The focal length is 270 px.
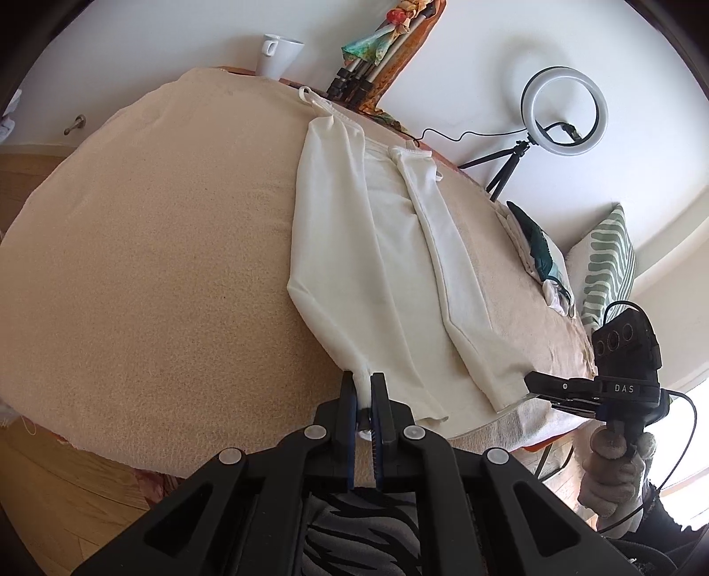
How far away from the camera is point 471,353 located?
223 mm

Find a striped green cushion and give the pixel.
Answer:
(609, 266)

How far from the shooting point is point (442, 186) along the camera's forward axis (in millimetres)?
425

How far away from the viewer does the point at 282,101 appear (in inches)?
12.44

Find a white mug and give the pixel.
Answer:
(280,56)

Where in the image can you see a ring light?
[564,111]

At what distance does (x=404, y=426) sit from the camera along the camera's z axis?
8.5cm

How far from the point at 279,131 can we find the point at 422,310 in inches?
10.35

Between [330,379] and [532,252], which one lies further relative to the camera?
[532,252]

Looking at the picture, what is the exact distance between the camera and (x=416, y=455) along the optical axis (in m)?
0.071

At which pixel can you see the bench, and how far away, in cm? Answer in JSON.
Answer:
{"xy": [155, 266], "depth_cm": 13.2}

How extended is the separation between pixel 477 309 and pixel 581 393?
0.474 ft

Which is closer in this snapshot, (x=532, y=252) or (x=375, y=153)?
(x=375, y=153)

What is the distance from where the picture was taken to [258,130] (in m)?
0.249

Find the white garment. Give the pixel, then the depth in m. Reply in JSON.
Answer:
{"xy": [377, 266], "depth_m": 0.215}

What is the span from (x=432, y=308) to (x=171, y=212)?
0.227 m

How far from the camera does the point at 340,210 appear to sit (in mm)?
232

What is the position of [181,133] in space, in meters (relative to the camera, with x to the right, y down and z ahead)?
(-0.177, -0.174, 0.190)

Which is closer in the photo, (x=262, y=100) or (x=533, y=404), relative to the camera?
(x=533, y=404)

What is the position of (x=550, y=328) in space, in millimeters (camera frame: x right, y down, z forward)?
(357, 41, 412)

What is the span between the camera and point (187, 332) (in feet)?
0.420

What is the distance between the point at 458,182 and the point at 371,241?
0.403m
